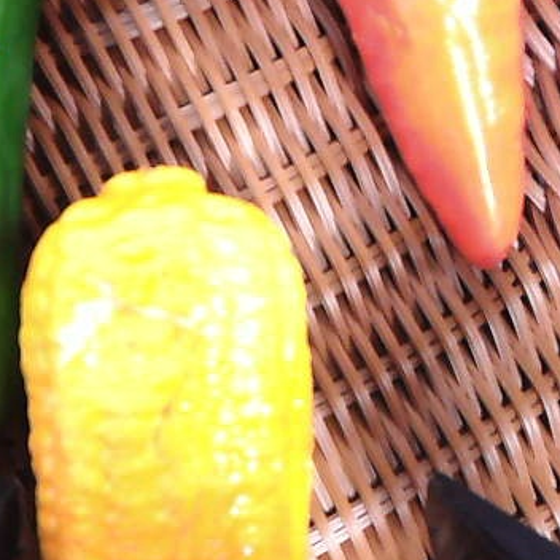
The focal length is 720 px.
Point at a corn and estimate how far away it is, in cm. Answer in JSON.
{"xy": [166, 339], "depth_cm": 10.4}
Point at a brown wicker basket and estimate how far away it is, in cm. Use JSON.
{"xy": [554, 379], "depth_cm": 15.4}
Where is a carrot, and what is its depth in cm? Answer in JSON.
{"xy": [430, 8], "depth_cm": 12.7}
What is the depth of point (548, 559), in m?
0.090
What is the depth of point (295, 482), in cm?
11.2
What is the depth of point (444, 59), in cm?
13.0
